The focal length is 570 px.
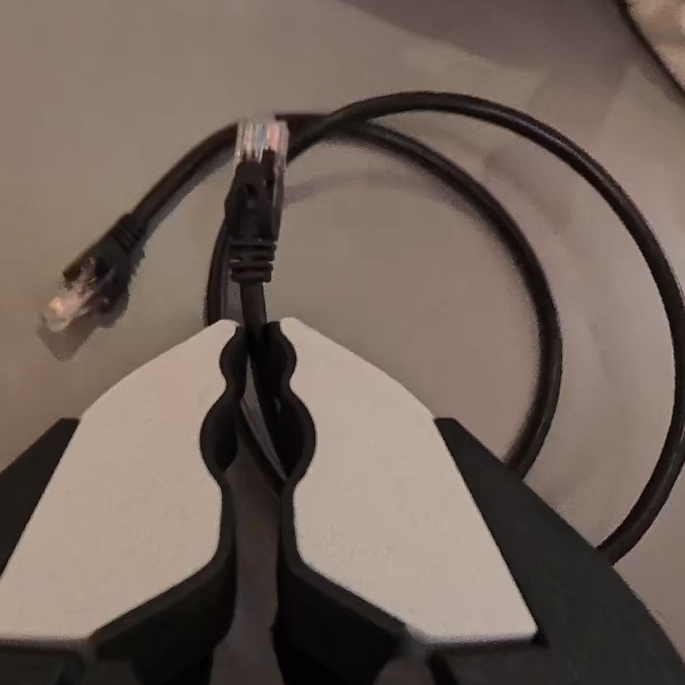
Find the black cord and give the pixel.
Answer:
(652, 251)

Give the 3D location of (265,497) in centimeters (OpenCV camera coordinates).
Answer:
(-2.4, 4.6, 16.3)

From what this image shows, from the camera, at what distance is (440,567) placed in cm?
7.1

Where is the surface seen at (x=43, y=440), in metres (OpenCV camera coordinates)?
(-0.048, 0.016, 0.084)

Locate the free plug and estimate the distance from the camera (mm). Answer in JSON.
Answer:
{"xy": [78, 292], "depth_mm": 150}

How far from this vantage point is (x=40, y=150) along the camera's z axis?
166 mm

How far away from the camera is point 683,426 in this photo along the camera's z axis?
19.3 cm

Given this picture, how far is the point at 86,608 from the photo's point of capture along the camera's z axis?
2.37 inches

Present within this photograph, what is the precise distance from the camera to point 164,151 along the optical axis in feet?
0.596

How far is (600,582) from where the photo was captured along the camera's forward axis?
0.238 feet

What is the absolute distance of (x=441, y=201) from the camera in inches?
8.50

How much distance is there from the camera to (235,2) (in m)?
0.208
